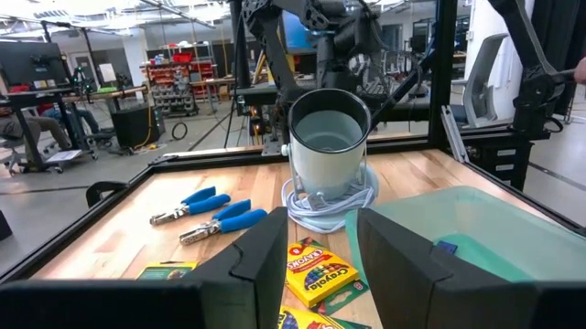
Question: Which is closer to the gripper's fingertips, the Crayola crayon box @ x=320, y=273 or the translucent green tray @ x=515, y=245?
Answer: The Crayola crayon box is the nearer one.

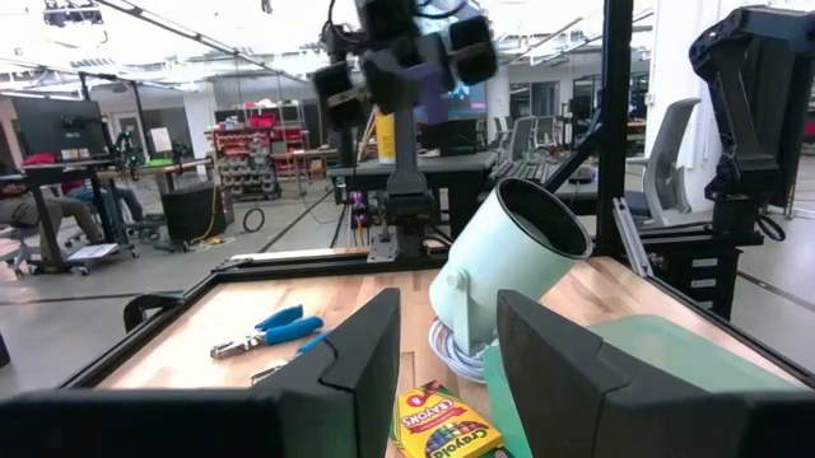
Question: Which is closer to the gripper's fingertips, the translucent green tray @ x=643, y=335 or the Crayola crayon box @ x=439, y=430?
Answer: The Crayola crayon box is the nearer one.

